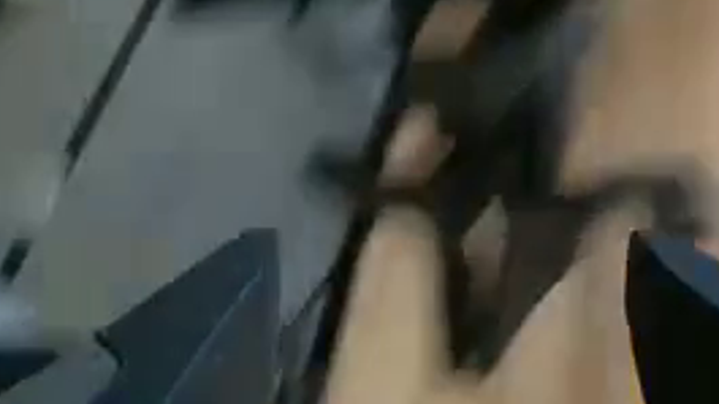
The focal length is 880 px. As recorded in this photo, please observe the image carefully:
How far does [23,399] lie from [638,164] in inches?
20.51

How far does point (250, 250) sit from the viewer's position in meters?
0.097

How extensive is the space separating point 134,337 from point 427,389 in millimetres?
457

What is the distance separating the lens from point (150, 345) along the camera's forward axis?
0.249 feet

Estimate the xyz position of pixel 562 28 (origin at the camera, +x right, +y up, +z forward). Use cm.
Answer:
(8.8, 7.5, 37.1)

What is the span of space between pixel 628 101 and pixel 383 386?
0.245m

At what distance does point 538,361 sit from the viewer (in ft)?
1.629

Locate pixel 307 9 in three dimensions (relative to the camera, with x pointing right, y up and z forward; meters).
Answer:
(-0.049, 0.187, 0.839)

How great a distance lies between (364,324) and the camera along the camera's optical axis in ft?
1.856

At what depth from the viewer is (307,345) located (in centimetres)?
56.4

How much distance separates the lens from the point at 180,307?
0.084 meters

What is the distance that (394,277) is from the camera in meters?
0.578

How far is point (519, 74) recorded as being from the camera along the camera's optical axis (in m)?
0.354

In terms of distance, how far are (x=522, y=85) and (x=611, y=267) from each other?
0.194m

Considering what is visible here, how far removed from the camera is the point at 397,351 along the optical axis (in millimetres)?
544

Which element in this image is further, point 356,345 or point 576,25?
point 356,345

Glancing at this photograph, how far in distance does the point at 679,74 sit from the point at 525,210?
254mm

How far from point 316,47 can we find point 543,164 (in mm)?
444

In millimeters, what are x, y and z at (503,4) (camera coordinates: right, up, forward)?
(64, 89, 385)
